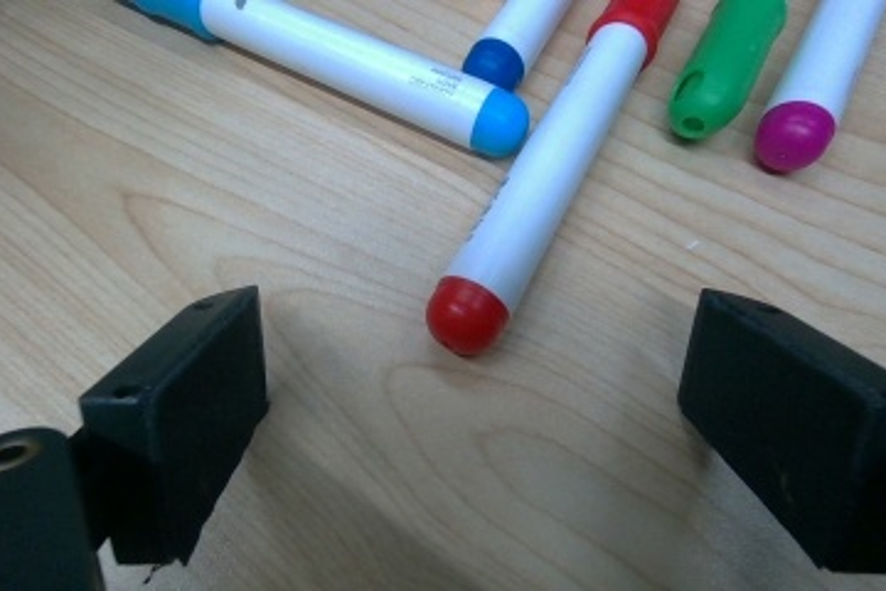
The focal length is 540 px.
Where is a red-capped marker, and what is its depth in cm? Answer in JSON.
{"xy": [540, 200], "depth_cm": 10.8}
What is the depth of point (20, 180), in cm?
12.8
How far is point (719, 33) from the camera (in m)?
0.128
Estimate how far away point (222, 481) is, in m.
0.075
